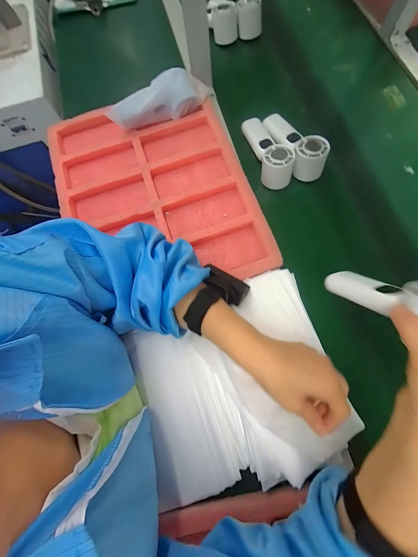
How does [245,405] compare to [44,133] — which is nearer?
[245,405]

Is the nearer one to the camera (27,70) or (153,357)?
(153,357)

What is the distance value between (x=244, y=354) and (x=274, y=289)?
11.9 centimetres

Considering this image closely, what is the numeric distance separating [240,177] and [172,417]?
1.328 feet

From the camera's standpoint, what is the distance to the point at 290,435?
293 millimetres

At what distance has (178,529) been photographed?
11.87 inches

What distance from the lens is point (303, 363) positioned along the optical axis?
259 mm

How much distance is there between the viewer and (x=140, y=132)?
449mm

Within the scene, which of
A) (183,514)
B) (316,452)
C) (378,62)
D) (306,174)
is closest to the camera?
(316,452)

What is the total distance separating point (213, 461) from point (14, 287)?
1.075ft

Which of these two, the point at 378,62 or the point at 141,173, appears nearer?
the point at 141,173

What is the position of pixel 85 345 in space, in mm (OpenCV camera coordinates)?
(-123, 65, 243)

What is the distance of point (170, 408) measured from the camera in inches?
14.75

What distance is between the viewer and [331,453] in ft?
0.984

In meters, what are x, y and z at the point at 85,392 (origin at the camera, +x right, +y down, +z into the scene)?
(-0.123, 0.114, 0.249)

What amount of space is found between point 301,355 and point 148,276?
19.5 centimetres

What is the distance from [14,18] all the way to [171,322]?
0.757m

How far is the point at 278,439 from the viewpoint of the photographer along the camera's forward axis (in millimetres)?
297

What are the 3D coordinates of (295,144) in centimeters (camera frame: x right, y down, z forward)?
(15.8, -24.3, 41.5)

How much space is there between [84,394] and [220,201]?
0.346 meters

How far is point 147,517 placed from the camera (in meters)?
0.250

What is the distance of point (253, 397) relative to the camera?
317mm

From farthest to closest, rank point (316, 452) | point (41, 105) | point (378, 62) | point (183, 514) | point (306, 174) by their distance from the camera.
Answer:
point (378, 62), point (41, 105), point (306, 174), point (183, 514), point (316, 452)
